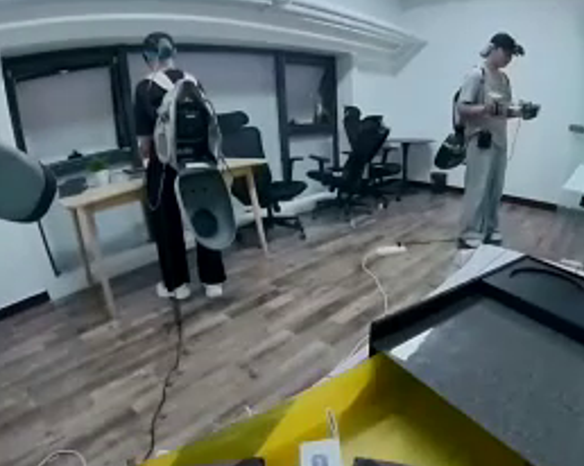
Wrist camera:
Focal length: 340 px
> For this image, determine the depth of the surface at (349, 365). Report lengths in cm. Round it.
32 cm.
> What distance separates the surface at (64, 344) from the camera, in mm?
1733 mm.
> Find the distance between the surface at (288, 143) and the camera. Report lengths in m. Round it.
3.99 m.
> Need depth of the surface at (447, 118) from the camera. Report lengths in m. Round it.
4.16 m.
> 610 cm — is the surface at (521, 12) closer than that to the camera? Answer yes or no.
Yes.
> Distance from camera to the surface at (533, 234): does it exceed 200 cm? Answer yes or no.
Yes.
